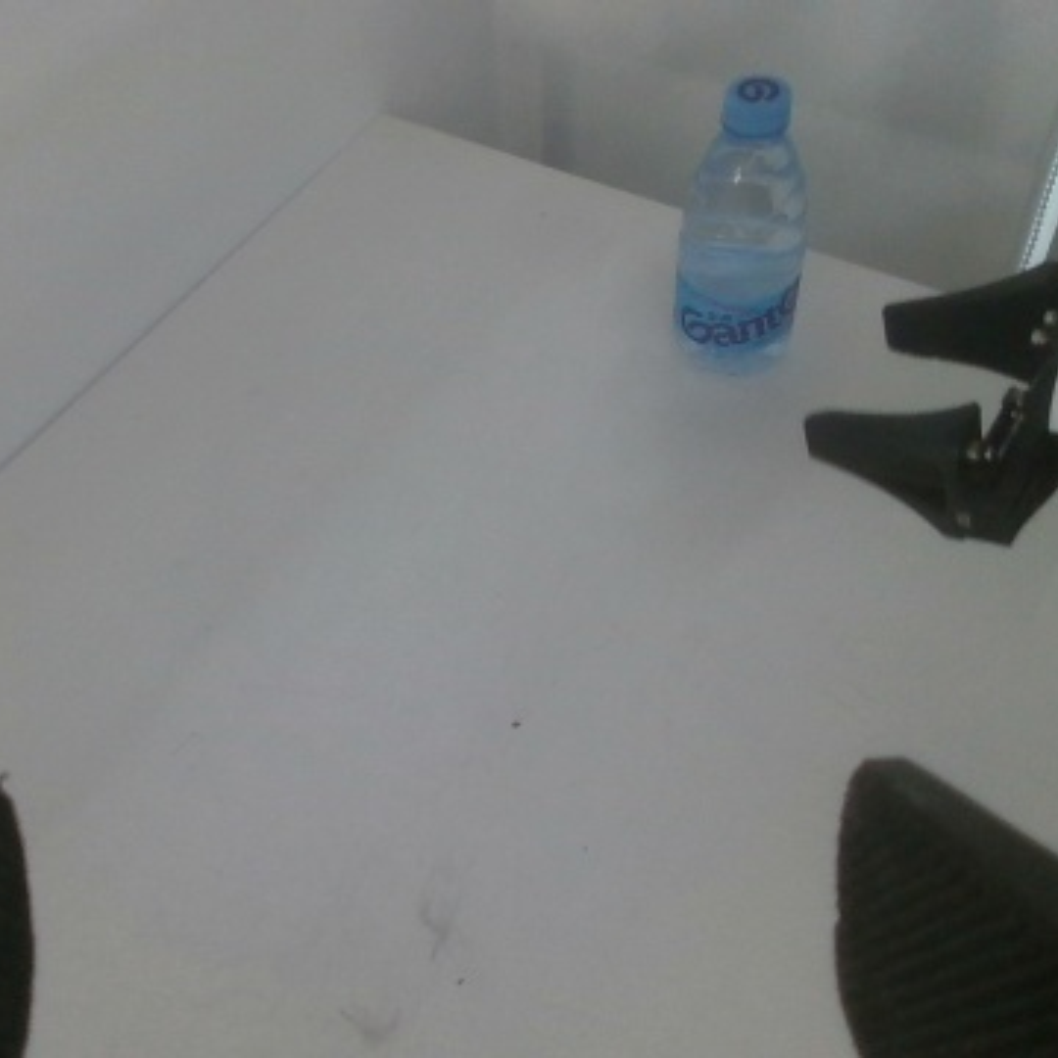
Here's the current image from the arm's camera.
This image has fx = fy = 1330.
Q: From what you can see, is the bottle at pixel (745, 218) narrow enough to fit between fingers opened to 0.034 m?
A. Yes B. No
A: B
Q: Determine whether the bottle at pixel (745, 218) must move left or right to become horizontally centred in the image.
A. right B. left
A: B
